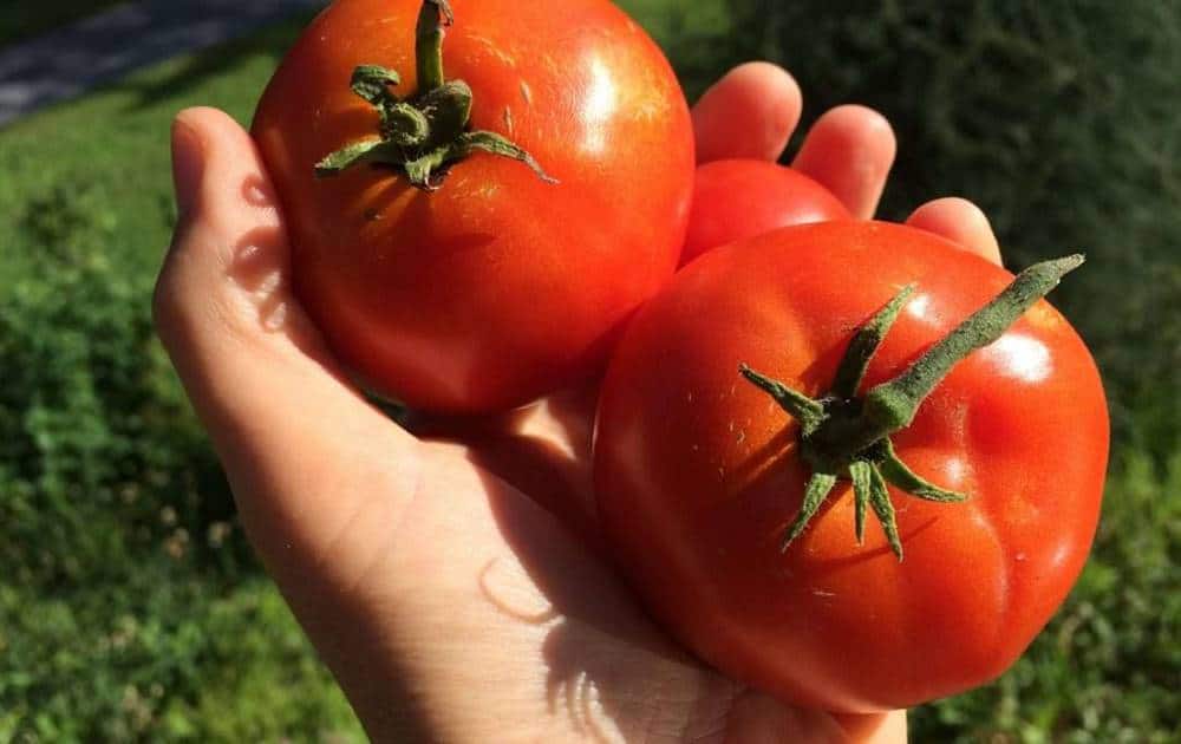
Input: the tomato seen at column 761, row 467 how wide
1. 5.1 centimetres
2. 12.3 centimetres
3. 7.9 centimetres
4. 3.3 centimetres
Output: 3.
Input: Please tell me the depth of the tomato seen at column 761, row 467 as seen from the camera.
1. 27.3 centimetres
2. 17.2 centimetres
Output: 1.
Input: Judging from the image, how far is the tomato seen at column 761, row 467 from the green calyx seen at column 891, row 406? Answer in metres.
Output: 0.024 metres
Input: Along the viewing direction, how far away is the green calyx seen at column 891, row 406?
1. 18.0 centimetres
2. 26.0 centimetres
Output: 2.
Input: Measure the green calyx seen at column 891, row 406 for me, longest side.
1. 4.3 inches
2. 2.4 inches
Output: 2.
